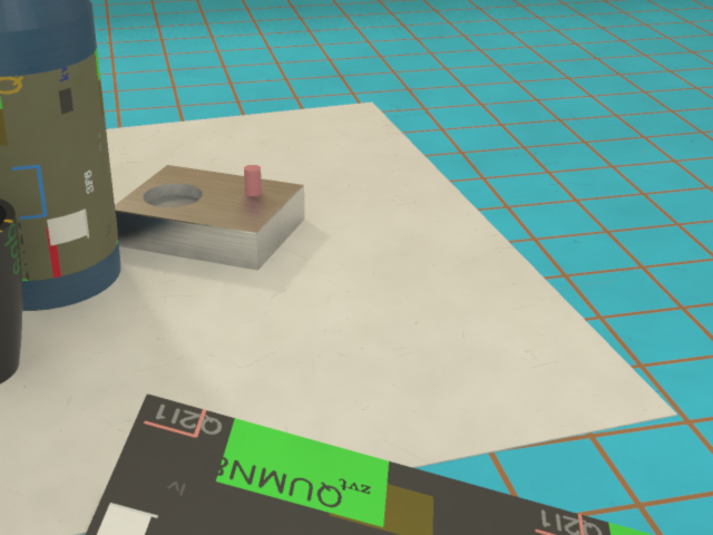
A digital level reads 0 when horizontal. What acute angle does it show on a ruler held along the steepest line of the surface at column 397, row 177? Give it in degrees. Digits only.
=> 0
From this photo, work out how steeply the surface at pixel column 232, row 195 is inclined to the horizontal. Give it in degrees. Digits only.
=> 0
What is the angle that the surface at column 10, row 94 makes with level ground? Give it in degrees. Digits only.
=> 90
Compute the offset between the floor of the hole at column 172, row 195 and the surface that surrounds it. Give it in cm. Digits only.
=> 0.6
